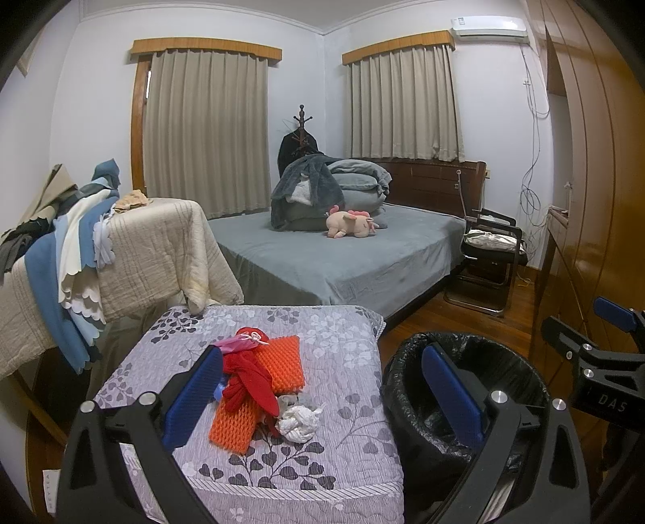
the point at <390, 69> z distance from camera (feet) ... 6.8
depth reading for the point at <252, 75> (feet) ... 7.0
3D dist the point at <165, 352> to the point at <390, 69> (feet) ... 10.7
